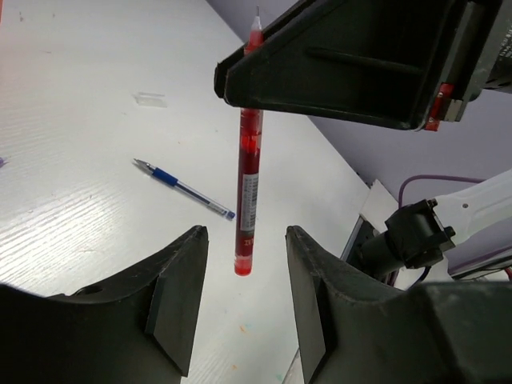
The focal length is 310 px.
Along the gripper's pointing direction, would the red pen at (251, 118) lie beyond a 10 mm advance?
yes
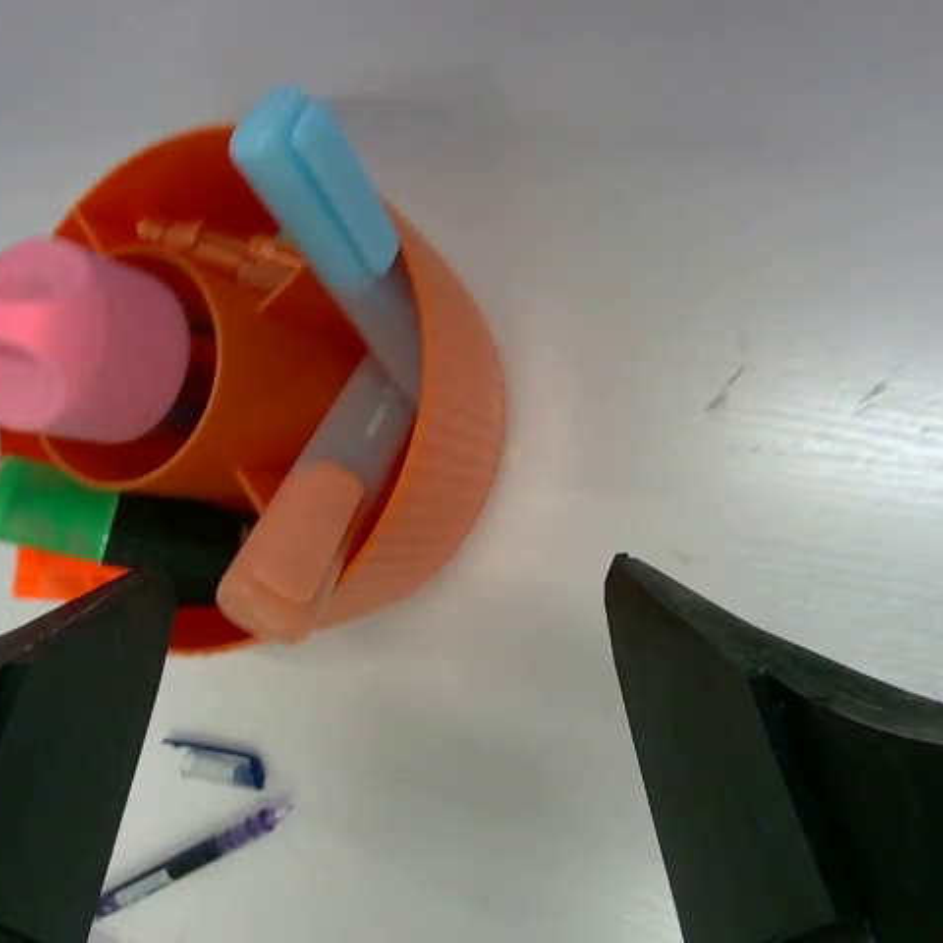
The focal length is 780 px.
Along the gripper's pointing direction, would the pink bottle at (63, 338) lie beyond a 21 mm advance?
yes
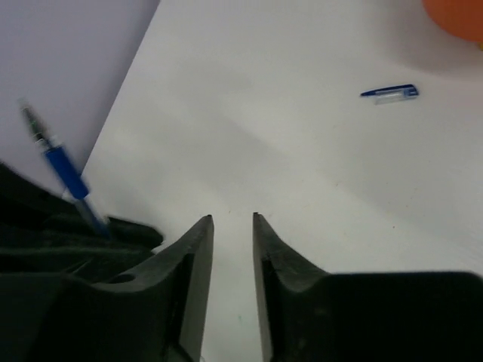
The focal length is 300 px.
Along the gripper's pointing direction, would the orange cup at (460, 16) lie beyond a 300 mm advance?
no
